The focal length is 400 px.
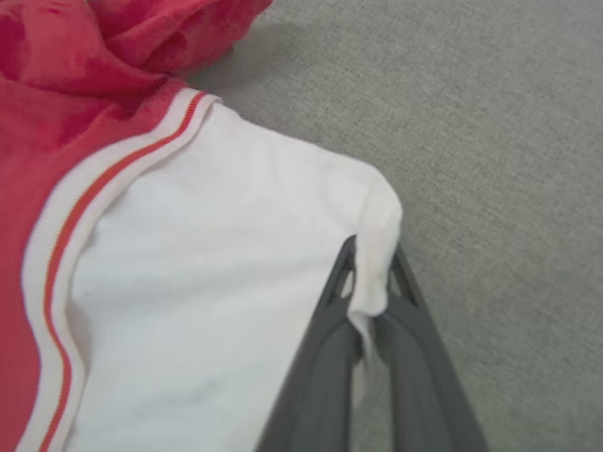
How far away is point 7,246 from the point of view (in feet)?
0.504

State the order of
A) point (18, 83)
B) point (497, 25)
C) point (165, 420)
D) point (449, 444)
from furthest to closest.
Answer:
1. point (497, 25)
2. point (18, 83)
3. point (165, 420)
4. point (449, 444)

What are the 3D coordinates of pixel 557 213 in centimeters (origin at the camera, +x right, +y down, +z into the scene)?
(10.9, -0.6, 15.3)

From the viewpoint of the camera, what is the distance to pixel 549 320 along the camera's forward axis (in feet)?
0.466

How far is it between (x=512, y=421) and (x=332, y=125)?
14.0 cm

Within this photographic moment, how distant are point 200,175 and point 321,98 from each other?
2.65 inches

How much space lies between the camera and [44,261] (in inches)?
5.79

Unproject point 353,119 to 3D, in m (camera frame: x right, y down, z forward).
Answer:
(0.023, -0.049, 0.175)

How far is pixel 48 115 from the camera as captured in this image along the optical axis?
0.530ft

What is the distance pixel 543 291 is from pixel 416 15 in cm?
14.8

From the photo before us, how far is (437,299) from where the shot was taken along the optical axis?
149 millimetres

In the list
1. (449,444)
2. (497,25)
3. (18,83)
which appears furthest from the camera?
(497,25)

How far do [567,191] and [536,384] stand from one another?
83 millimetres

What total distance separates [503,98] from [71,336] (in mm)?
201

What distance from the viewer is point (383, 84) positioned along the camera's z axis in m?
0.180

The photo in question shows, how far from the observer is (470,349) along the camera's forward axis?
14.3cm

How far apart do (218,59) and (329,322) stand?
15.8 centimetres

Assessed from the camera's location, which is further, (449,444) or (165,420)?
(165,420)

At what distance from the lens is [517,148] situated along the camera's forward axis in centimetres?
16.4

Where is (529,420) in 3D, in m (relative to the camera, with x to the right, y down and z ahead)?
(0.084, 0.073, 0.134)

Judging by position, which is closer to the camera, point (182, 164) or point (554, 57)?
point (182, 164)

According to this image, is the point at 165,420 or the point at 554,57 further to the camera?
the point at 554,57

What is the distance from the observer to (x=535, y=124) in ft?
0.548
